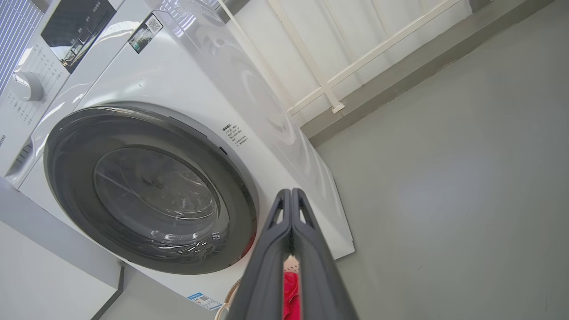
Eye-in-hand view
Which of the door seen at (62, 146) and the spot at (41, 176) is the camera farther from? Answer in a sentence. I'd go with the spot at (41, 176).
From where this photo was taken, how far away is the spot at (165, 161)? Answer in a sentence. Its depth is about 48.4 centimetres.
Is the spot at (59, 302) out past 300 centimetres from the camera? no
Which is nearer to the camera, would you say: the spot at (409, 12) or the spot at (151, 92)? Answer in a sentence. The spot at (151, 92) is nearer.
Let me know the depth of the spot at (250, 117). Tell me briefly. Close to 46.0 centimetres.
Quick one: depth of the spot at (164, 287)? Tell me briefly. Around 129.0 centimetres.
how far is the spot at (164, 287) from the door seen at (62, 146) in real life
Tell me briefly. About 116.2 centimetres, straight-line.
